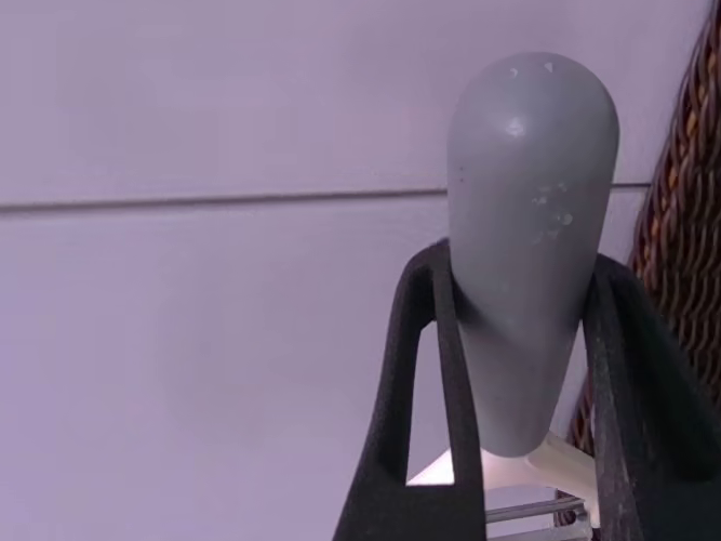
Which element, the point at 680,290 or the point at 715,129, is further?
the point at 680,290

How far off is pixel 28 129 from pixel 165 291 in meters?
0.058

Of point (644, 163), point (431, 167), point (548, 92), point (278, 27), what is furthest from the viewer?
point (644, 163)

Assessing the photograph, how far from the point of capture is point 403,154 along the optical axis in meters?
0.218

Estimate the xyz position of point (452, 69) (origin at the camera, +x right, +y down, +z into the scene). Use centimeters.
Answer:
(2.8, -5.9, 20.7)

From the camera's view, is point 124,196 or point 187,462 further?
point 187,462

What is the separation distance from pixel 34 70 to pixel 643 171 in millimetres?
194

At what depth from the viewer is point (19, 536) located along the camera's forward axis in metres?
0.263

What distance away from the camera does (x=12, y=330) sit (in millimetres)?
221

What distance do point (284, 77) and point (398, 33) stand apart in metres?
0.034

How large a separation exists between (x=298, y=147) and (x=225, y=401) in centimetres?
9.6

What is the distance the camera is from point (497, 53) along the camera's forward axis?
20.8 cm

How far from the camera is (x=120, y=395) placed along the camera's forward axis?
0.241 meters

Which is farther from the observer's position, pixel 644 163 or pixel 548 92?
pixel 644 163

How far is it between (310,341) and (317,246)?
38mm

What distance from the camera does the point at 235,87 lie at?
0.645 ft

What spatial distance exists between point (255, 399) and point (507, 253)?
0.586 ft

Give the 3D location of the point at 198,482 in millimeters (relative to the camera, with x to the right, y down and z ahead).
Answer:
(-59, 78, 268)

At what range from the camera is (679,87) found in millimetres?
231

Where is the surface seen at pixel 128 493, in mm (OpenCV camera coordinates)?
(-82, 81, 264)

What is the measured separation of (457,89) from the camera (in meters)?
0.210

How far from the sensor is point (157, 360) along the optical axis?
23.7 cm

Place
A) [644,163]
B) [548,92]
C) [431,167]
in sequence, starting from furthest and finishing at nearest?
[644,163], [431,167], [548,92]
